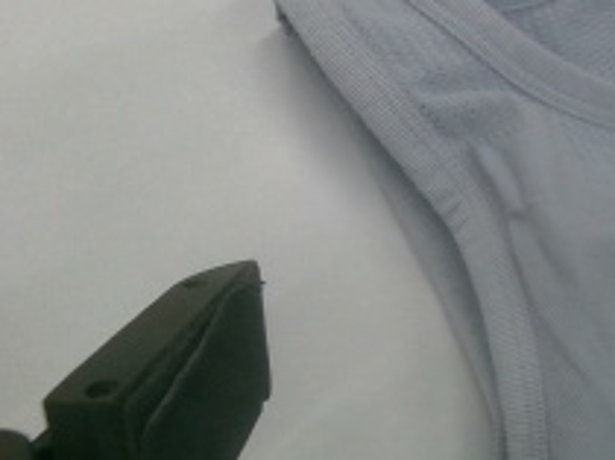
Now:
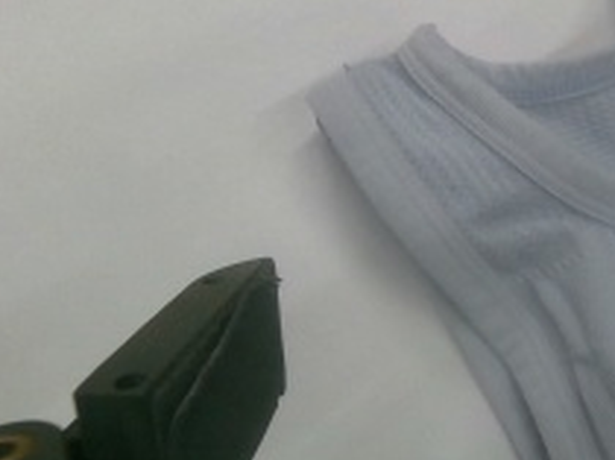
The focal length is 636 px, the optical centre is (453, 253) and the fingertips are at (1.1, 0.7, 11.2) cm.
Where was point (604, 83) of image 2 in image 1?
out of view
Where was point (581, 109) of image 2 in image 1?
[528, 20]
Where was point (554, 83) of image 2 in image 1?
out of view
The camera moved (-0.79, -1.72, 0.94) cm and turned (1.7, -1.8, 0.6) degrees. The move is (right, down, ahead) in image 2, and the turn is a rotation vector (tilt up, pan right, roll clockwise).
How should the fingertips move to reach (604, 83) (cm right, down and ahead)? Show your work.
Match in image 1: out of view, so can't triangulate
Depth ~ 22.2 cm
Right of the camera = (x - centre x) * depth / focal length = (604 - 453) * 22.2 / 636 = 5.3 cm
Down from the camera = (y - centre y) * depth / focal length = (83 - 253) * 22.2 / 636 = -5.9 cm
Offset = (right, down, depth) - fingertips = (5.3, -5.9, 22.2) - (1.1, 0.7, 11.2) = (4.2, -6.6, 11.0) cm
Between the fingers? no
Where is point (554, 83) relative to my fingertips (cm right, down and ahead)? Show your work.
Match in image 1: out of view, so can't triangulate
Depth ~ 21.5 cm
Right of the camera = (x - centre x) * depth / focal length = (554 - 453) * 21.5 / 636 = 3.4 cm
Down from the camera = (y - centre y) * depth / focal length = (83 - 253) * 21.5 / 636 = -5.7 cm
Offset = (right, down, depth) - fingertips = (3.4, -5.7, 21.5) - (1.1, 0.7, 11.2) = (2.3, -6.4, 10.3) cm
Between the fingers? no
